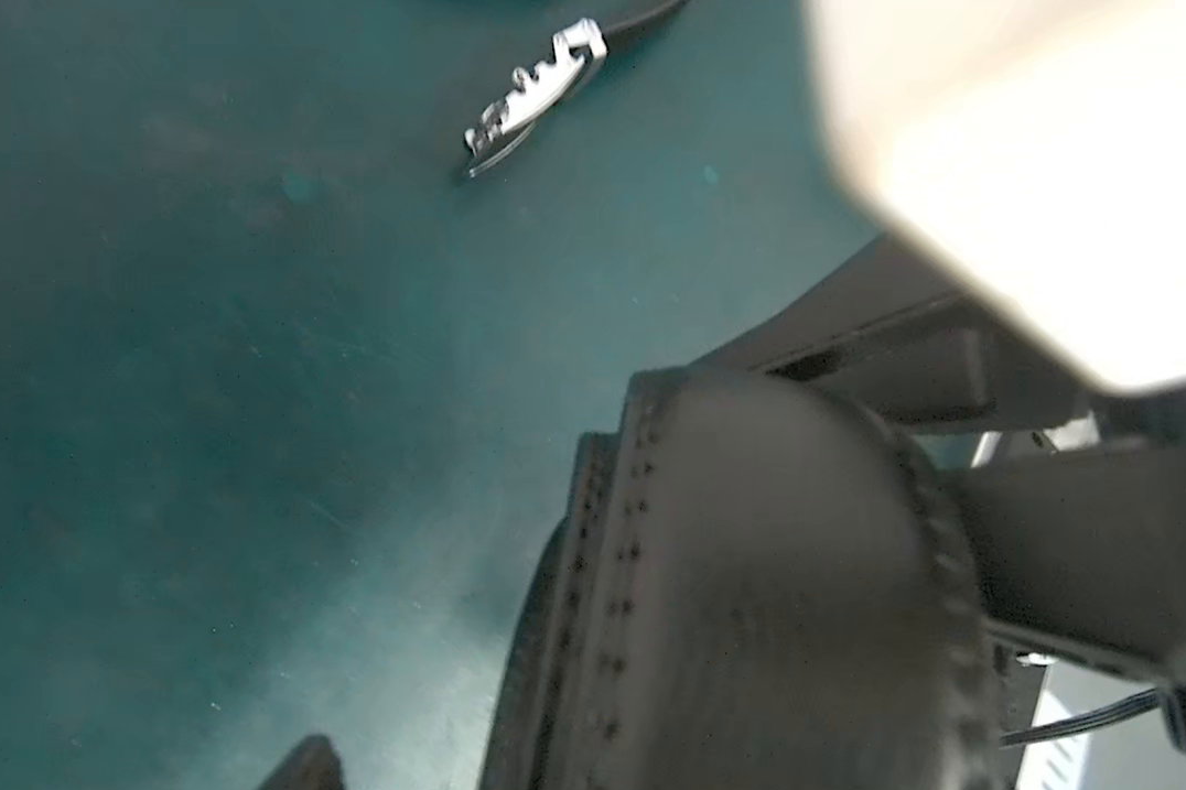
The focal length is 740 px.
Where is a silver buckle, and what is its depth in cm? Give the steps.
Location: (556, 77)
Endpoints: (470, 152), (598, 27)
Apparent size = √((598 − 470)² + (152 − 27)²) = 179 px
Real size ≈ 7.8 cm
Distance = focal length × real size / apparent size = 740 × 7.8 / 179 = 32.2 cm
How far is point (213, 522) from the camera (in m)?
0.246
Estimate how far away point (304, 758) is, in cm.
8.6
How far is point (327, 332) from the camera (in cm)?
27.9
